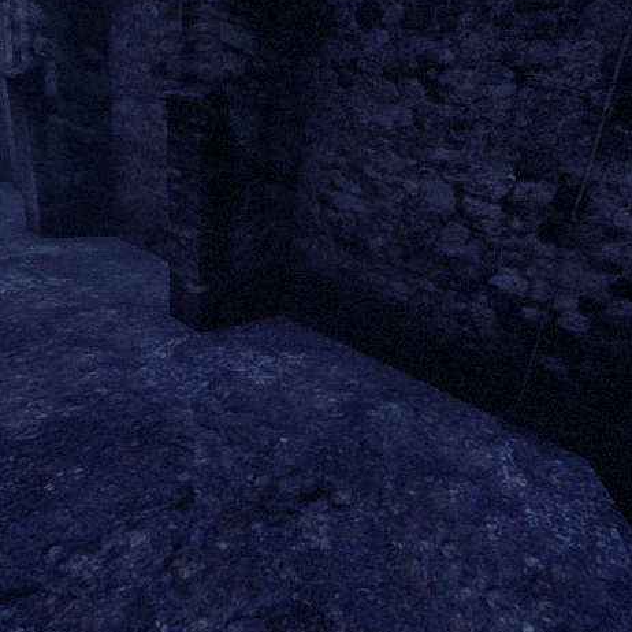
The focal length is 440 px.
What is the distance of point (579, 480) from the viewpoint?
126 inches

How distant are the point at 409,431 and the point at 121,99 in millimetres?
6896

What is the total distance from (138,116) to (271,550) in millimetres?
6840

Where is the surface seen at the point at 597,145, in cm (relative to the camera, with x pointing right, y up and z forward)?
(209, 126, 310)

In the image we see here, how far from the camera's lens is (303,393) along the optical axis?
3970 mm

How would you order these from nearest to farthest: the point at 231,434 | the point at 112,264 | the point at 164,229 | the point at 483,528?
the point at 483,528
the point at 231,434
the point at 112,264
the point at 164,229

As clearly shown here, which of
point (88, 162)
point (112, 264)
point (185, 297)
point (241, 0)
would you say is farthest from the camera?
point (88, 162)

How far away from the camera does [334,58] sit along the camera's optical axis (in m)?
4.55

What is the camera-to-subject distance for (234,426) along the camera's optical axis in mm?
3395

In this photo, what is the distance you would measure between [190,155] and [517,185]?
9.81ft

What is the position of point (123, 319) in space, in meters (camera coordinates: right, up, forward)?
(-2.05, -0.06, 5.00)

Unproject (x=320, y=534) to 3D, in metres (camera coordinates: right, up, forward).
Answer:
(0.04, -1.27, 2.50)

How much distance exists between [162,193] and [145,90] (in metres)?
1.44

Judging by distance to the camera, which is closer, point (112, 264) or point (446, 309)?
point (446, 309)

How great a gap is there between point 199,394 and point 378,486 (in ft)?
5.58

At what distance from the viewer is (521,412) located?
3.79m

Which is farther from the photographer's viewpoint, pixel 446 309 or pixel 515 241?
pixel 446 309

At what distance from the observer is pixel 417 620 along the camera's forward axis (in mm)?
2050

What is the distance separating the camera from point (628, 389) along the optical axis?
3094 mm

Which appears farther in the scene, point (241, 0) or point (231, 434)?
point (241, 0)

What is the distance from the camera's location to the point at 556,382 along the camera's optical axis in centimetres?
355

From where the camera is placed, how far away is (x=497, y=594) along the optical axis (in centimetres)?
221

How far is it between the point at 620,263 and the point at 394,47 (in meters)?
2.77
